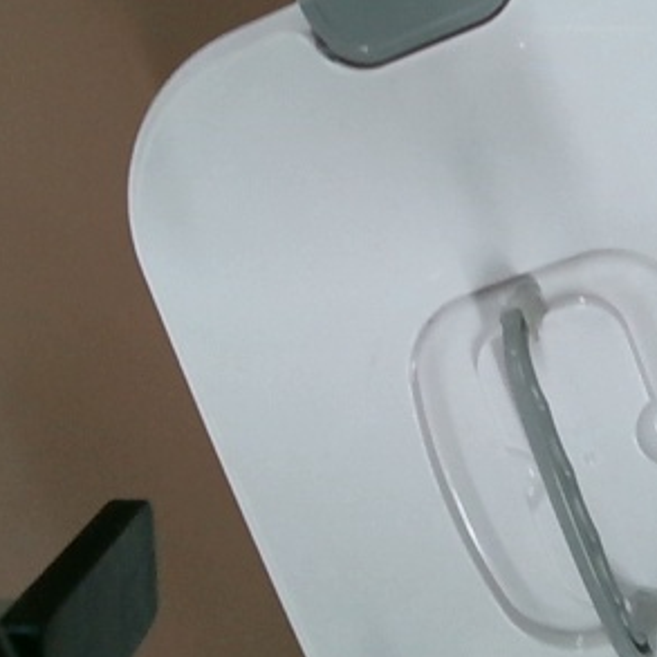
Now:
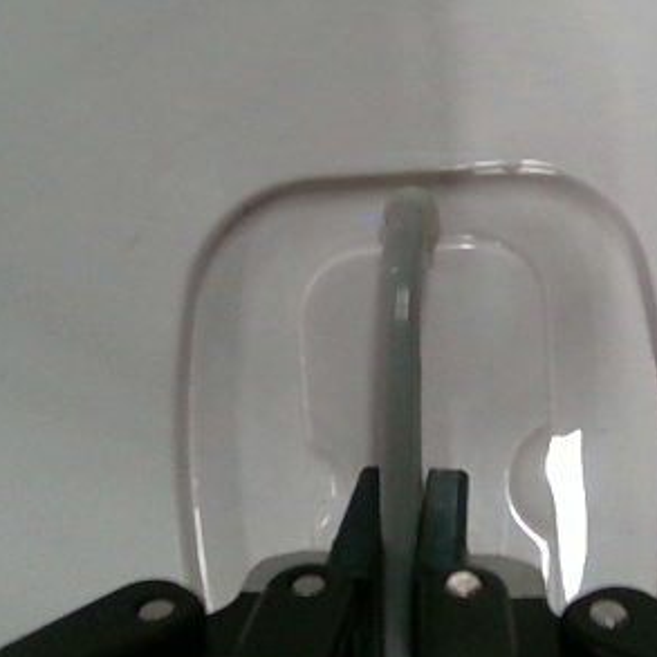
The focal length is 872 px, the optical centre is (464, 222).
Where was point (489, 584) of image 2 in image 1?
on the gripper
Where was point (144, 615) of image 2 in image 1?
on the gripper
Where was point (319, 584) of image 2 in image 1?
on the gripper
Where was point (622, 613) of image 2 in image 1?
on the gripper
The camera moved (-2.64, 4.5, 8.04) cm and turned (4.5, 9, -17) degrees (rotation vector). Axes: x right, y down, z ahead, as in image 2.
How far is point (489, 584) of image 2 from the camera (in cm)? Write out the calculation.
In image 1: it moves with the camera, so can't triangulate
Depth ≈ 11.9 cm
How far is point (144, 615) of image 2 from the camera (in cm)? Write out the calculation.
In image 1: it moves with the camera, so can't triangulate
Depth ≈ 10.9 cm
